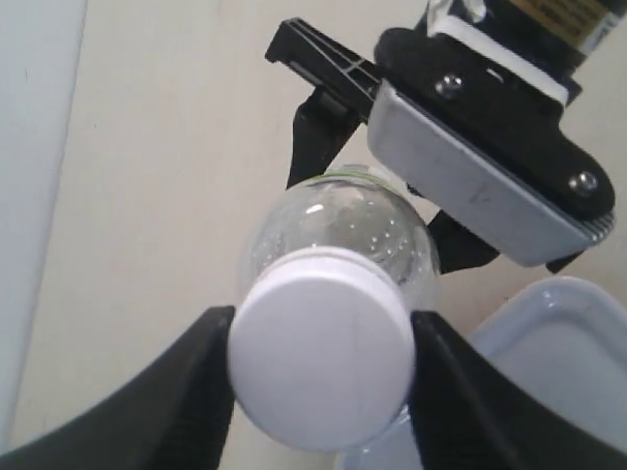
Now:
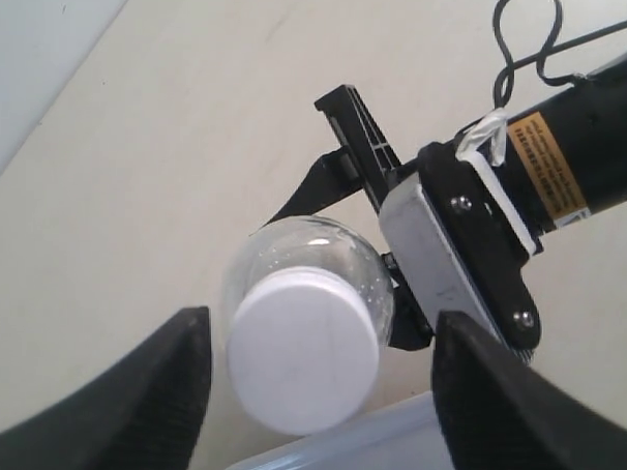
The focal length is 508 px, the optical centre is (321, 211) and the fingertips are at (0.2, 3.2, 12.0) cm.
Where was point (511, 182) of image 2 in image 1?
[505, 30]
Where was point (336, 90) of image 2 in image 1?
[279, 31]
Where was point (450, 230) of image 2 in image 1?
[450, 122]
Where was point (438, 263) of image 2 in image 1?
[454, 165]
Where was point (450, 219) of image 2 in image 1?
[444, 110]
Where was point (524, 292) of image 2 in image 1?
[573, 150]
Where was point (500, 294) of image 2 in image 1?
[542, 167]
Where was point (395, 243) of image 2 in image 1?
[397, 167]
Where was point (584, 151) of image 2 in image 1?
out of view
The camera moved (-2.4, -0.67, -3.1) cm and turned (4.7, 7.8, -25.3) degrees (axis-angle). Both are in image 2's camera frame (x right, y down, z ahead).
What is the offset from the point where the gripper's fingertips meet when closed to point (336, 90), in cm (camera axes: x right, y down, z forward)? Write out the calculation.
In image 1: (279, 31)
Lens distortion: small
Corrected for the turn = (279, 31) rotated by (-4.7, -7.8, 25.3) degrees = (284, 58)
Parallax in x = 284 - 336 = -52 px
Pixels from centre = 284 - 321 = -37 px
Depth = (focal length * move right - pixels from centre * move ahead) / parallax = (508 * (-2.4) - (-37) * (-3.1)) / (-52) = (-1219.2 - 114.7) / (-52) = -1333.9 / (-52) = 25.7 cm
Right of the camera = (x - centre x) * depth / focal length = (336 - 321) * 25.7 / 508 = 0.8 cm
Down from the camera = (y - centre y) * depth / focal length = (90 - 211) * 25.7 / 508 = -6.1 cm
Offset = (right, down, depth) - fingertips = (0.8, -6.1, 25.7) - (0.2, 3.2, 12.0) = (0.6, -9.3, 13.7) cm
Is that point where the fingertips would close? no
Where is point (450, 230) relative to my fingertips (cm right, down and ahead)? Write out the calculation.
In image 1: (450, 122)
Lens distortion: small
Corrected for the turn = (450, 122) rotated by (-4.7, -7.8, 25.3) degrees = (396, 212)
Parallax in x = 396 - 450 = -54 px
Pixels from centre = 396 - 321 = 75 px
Depth = (focal length * move right - pixels from centre * move ahead) / parallax = (508 * (-2.4) - 75 * (-3.1)) / (-54) = (-1219.2 - (-232.5)) / (-54) = -986.7 / (-54) = 18.3 cm
Right of the camera = (x - centre x) * depth / focal length = (450 - 321) * 18.3 / 508 = 4.6 cm
Down from the camera = (y - centre y) * depth / focal length = (230 - 211) * 18.3 / 508 = 0.7 cm
Offset = (right, down, depth) - fingertips = (4.6, 0.7, 18.3) - (0.2, 3.2, 12.0) = (4.4, -2.5, 6.3) cm
Is that point where the fingertips would close? no
